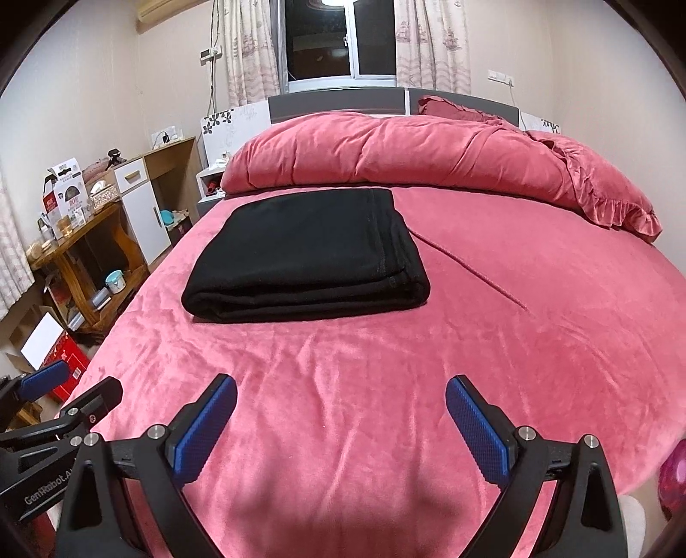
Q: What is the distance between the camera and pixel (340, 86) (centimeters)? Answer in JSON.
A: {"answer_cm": 145.2}
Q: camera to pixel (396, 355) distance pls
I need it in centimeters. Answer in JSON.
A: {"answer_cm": 26.0}
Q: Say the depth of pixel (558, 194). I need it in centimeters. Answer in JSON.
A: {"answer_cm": 55.1}
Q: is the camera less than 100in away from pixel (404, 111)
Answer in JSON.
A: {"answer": true}
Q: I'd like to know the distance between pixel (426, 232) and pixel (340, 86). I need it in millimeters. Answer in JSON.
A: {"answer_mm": 1755}
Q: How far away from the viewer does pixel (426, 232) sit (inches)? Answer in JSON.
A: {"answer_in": 17.2}
